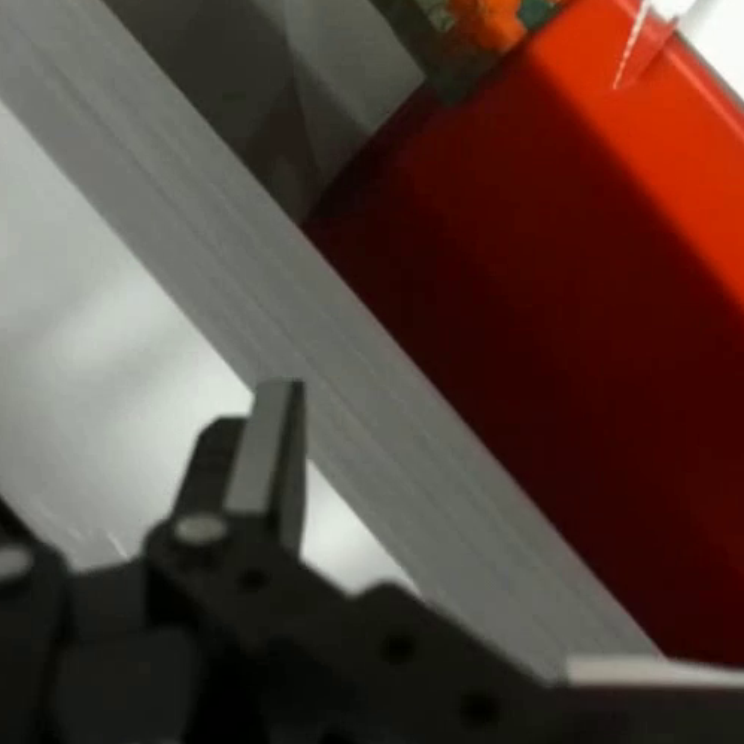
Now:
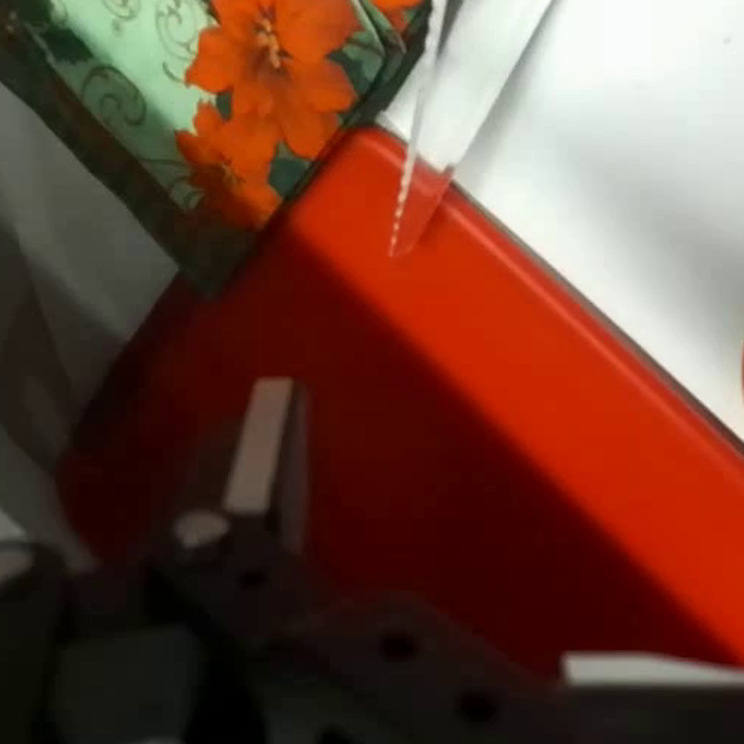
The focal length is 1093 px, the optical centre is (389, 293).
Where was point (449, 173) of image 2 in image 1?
[674, 23]
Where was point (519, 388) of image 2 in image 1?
[707, 206]
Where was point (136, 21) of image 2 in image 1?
out of view
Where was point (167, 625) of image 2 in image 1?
on the gripper
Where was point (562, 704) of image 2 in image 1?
on the gripper
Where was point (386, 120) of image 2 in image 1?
out of view
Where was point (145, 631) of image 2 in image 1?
on the gripper
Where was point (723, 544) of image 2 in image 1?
out of view
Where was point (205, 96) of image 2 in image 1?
out of view
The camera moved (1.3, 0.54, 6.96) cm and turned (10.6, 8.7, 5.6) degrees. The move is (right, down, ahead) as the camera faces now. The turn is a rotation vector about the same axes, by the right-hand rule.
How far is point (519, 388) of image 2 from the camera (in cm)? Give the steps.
In image 1: (707, 206)
Lens distortion: small
Without the rotation = (707, 206) rotated by (-10.6, -8.7, -5.6) degrees = (533, 387)
Disparity in x = 533 - 519 = 14 px
Pixels from centre = 533 - 389 = 144 px
Depth = (focal length * move right - pixels from centre * move ahead) / disparity = (1093 * 1.3 - 144 * 6.96) / 14 = (1420.9 - 1002.24) / 14 = 418.66 / 14 = 29.9 cm
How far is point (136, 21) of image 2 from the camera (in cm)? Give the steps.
In image 1: out of view, so can't triangulate
Depth by eye ~ 29.5 cm
